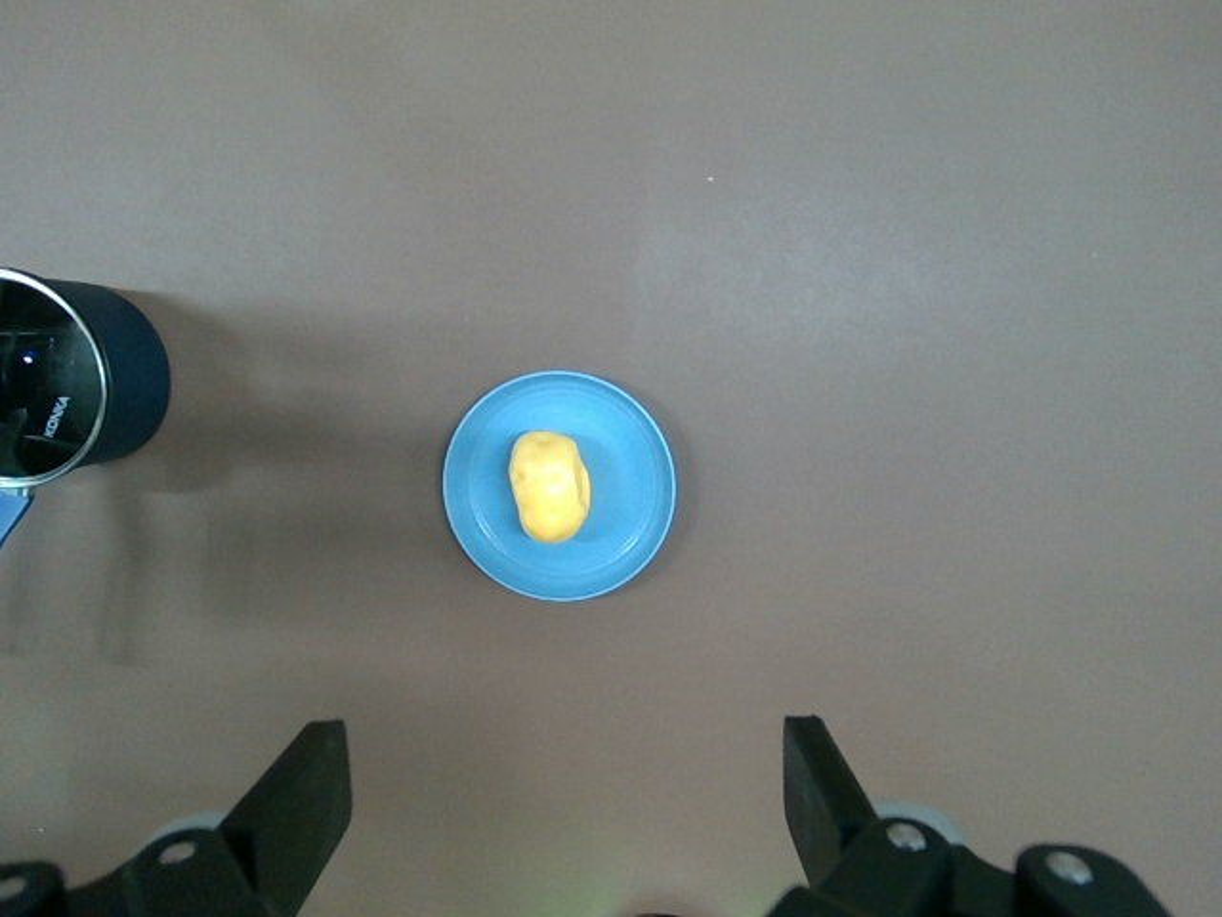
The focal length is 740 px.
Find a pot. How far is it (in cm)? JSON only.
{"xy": [86, 373], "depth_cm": 59.1}
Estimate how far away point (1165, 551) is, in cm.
62.1
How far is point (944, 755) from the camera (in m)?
0.661
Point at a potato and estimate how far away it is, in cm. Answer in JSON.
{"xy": [548, 486], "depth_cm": 59.5}
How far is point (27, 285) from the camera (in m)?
0.556
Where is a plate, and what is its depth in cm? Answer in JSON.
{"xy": [480, 526], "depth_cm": 64.9}
